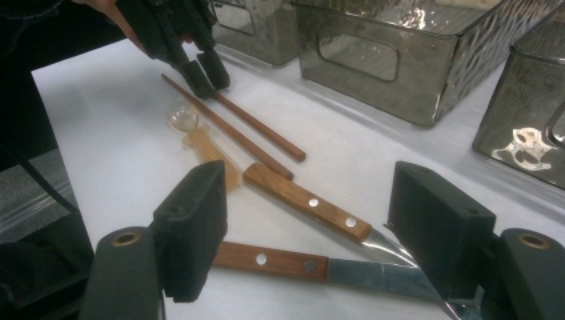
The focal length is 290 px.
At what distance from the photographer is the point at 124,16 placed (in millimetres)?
239

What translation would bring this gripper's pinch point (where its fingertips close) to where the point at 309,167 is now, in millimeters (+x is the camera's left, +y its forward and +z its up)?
(-12, 110, 1)

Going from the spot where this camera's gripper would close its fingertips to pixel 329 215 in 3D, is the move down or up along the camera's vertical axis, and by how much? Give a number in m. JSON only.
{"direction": "down", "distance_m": 0.027}

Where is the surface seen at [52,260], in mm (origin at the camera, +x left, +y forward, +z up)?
(191, 240, -84)

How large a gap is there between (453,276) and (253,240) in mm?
130

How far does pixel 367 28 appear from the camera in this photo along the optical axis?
8.56 inches

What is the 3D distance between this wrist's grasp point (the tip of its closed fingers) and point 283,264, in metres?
0.069

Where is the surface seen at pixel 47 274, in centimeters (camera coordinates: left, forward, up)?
(18.5, 22.7, -9.0)

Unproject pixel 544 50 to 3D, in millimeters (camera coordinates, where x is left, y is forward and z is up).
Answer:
(-196, 216, 82)

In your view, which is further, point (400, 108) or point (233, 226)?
point (400, 108)

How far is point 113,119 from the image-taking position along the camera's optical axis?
30.9 centimetres

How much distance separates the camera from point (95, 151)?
10.78 inches

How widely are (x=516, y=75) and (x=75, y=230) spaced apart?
369mm

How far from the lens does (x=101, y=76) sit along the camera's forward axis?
386 millimetres

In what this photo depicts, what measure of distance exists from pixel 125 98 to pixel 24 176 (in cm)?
126.2

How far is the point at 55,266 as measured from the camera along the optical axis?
0.775ft

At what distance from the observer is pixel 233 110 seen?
0.285 m

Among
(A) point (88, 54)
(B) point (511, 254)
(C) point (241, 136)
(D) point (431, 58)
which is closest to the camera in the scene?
(B) point (511, 254)

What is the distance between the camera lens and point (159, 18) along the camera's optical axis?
0.832ft

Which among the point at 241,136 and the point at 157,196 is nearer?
the point at 157,196

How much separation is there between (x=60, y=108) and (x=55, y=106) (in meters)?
0.014

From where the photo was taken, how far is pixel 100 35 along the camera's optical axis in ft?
3.209

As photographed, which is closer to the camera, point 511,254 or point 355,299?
point 511,254

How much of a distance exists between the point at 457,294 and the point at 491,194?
14.4cm

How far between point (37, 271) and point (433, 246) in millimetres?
283

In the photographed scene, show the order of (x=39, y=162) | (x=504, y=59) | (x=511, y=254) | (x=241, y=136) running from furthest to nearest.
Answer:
(x=39, y=162) → (x=504, y=59) → (x=241, y=136) → (x=511, y=254)

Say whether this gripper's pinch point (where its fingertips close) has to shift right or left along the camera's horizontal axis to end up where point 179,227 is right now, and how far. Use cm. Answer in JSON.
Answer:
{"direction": "left", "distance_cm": 3.1}
